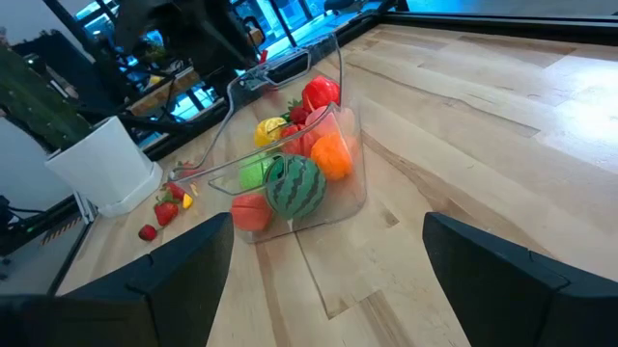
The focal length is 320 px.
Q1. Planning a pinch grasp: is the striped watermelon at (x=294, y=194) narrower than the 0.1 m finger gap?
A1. Yes.

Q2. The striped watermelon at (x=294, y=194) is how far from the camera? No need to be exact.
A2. 28 cm from the camera.

